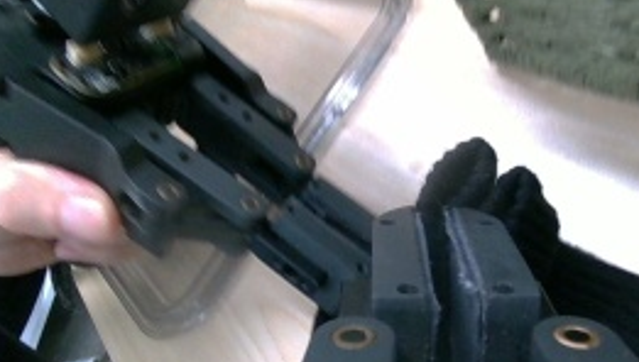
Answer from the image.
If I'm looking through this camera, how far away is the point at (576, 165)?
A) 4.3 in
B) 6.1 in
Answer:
B) 6.1 in
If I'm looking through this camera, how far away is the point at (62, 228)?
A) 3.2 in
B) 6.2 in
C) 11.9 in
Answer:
B) 6.2 in
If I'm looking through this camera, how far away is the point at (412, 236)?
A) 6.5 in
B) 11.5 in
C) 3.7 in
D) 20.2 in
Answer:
C) 3.7 in
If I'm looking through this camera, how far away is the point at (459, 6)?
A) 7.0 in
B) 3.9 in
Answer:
A) 7.0 in
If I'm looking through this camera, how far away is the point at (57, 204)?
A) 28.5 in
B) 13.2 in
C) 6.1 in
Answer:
C) 6.1 in
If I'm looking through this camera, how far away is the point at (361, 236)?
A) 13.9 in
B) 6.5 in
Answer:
B) 6.5 in
